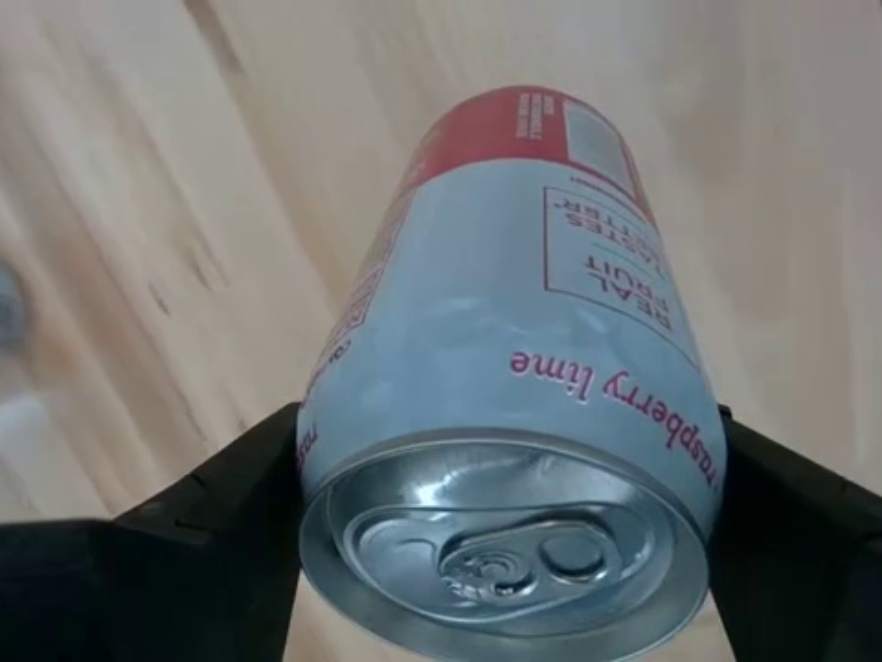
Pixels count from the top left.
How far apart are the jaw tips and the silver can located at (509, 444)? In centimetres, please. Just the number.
4.2
